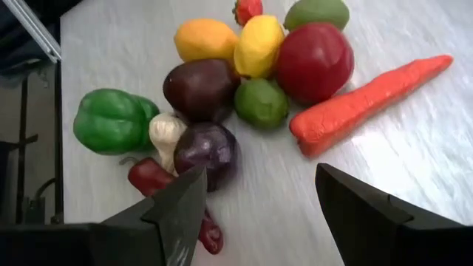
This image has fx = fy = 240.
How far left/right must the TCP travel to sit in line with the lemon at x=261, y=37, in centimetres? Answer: 1.2 to the right
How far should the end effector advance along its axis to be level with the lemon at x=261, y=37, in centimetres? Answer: 15.4
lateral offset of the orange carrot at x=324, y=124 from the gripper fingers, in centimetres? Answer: 5.8 to the right
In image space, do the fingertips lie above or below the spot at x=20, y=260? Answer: above
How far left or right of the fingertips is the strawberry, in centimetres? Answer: 0.7 to the left
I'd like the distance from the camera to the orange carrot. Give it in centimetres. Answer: 19.4
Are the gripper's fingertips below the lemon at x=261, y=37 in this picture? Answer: yes
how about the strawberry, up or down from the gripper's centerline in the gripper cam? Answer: up
